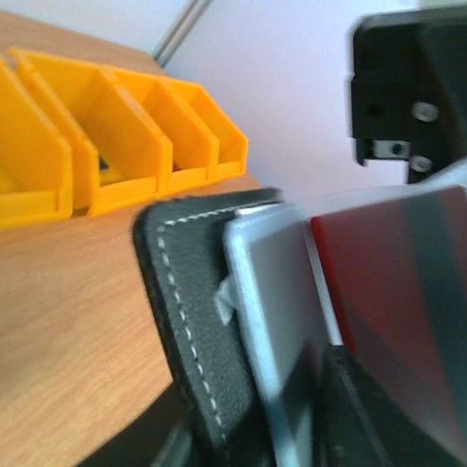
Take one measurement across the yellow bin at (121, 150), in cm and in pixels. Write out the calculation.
True size ≈ 18.4 cm
Opposite edges: (72, 59), (134, 203)
Size in pixels = √((134 − 72)² + (203 − 59)²) = 157 px
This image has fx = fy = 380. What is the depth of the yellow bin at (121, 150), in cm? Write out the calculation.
Distance = focal length × true size / size in pixels = 380 × 18.4 / 157 = 44.5 cm
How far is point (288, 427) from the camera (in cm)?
6.9
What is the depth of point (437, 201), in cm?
7.8
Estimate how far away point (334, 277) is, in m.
0.092
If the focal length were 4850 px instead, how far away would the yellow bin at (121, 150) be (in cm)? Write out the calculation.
Distance = focal length × true size / size in pixels = 4850 × 18.4 / 157 = 568.4 cm
